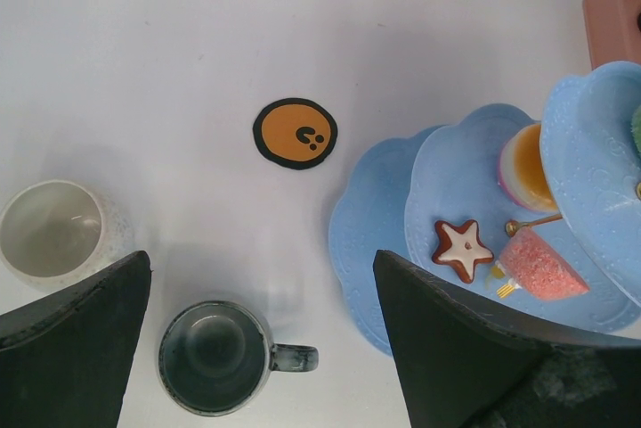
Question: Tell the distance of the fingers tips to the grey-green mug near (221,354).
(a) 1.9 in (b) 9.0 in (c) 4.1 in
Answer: b

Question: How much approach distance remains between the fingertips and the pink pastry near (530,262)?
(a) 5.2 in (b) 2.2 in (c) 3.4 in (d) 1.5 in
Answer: b

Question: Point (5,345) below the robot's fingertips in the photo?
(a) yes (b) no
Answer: a

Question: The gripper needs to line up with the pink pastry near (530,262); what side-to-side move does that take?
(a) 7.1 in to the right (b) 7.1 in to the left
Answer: a

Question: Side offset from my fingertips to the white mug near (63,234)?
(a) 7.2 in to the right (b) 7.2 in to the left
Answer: b

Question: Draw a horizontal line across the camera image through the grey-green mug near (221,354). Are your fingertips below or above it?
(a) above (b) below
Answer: a

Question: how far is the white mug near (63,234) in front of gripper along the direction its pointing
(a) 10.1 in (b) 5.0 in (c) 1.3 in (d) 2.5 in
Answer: b

